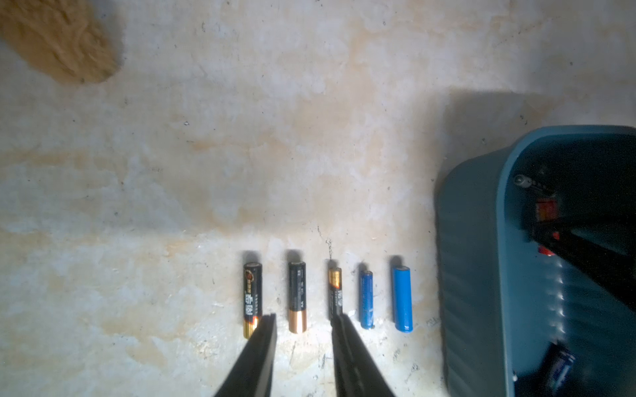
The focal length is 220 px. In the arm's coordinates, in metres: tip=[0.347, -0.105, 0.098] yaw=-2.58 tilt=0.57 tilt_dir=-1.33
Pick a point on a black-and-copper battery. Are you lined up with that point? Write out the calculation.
Black-and-copper battery: at (297, 298)
Where the gripper would land: (292, 278)
Error right in the picture ≈ 0.005 m
Error up in the picture ≈ -0.013 m
Picture right, in the arm's axes = (cos(yaw), sin(yaw)) = (cos(-2.58), sin(-2.58)) = (-0.846, -0.533)
Picture up, in the arm's axes = (-sin(yaw), cos(yaw)) = (0.533, -0.846)
Move = error right · picture right + error up · picture up = 0.005 · (-0.846, -0.533) + (-0.013) · (0.533, -0.846) = (-0.011, 0.008) m
Target = tip + move = (0.347, -0.105) + (-0.011, 0.008) = (0.336, -0.097) m
Distance to move = √((-0.011)² + 0.008²) = 0.014 m
Lined up (within 0.02 m)? 0.014 < 0.02, so yes
